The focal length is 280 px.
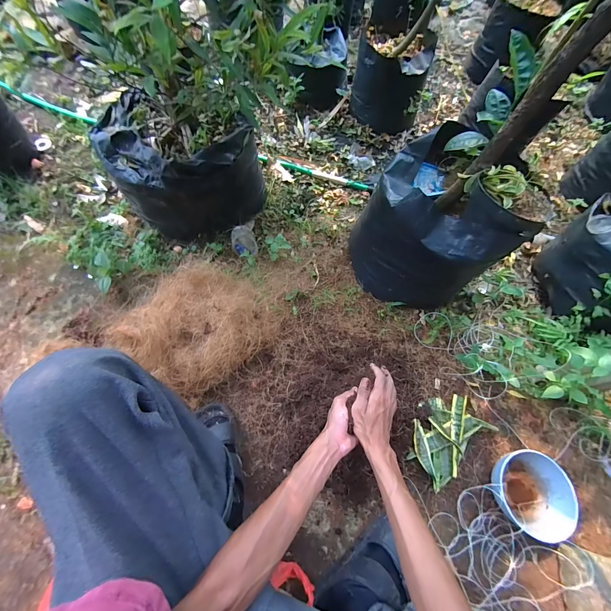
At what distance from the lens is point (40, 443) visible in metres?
0.24

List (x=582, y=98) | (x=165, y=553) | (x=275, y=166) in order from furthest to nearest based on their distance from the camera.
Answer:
(x=582, y=98) → (x=275, y=166) → (x=165, y=553)

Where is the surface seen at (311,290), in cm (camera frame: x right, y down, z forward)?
(1.8, -4.1, 77.0)

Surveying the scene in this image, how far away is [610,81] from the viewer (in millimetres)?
1299

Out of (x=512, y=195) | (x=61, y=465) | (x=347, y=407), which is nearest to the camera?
(x=61, y=465)

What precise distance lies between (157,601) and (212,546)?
117 millimetres

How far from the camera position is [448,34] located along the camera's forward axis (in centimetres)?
168.4

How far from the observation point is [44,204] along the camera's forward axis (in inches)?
34.82

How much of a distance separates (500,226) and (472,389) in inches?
15.37

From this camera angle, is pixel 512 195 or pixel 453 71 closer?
pixel 512 195

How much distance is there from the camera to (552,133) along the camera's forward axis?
133.5 cm

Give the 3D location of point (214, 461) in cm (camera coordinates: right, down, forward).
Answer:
(-14.5, 24.9, 44.6)

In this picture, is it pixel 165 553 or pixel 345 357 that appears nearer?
pixel 165 553

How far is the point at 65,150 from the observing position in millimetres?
1000

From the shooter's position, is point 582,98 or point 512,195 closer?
point 512,195

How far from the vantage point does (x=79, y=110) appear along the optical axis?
3.541 feet

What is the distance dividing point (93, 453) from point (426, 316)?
733 millimetres

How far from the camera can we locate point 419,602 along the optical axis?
31.1 centimetres

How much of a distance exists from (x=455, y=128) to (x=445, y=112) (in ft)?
2.73

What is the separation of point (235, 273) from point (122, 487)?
56.2 cm

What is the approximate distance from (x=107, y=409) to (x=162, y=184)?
540 mm

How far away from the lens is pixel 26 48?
43.52 inches

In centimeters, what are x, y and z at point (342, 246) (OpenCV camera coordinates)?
(11.2, -18.0, 85.8)
